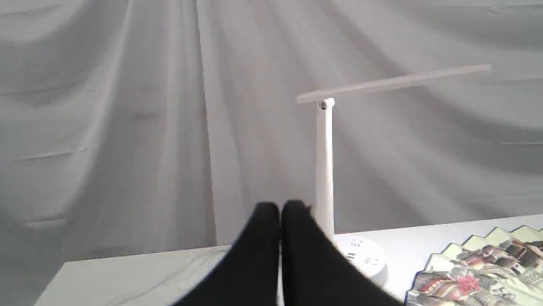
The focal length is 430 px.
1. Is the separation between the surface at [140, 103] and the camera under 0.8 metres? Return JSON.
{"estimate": false}
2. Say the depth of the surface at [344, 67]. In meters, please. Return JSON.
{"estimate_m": 1.57}
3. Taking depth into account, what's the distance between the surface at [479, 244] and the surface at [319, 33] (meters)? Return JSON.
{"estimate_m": 0.94}
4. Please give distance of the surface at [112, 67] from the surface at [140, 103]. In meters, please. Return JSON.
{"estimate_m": 0.16}
